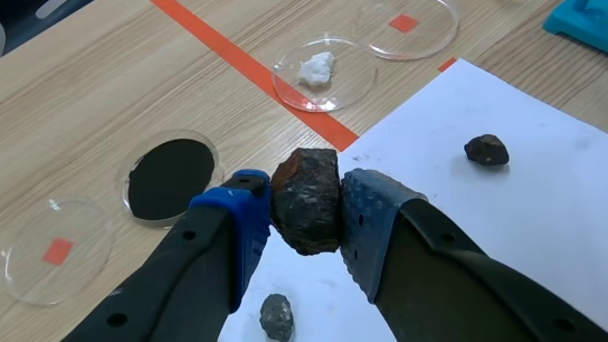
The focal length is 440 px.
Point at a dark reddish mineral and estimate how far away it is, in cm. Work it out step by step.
Position in the image: (307, 199)
Edge pixels: (305, 149), (305, 255)
Size in the image = 255 - 149 = 106 px
Real size ≈ 3.6 cm
Depth = focal length * real size / size in the image = 440 * 3.6 / 106 = 14.9 cm
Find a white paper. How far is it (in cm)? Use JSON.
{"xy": [544, 210], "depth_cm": 28.8}
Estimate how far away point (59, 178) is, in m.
0.388
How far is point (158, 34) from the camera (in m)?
0.474
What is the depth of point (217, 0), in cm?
48.6
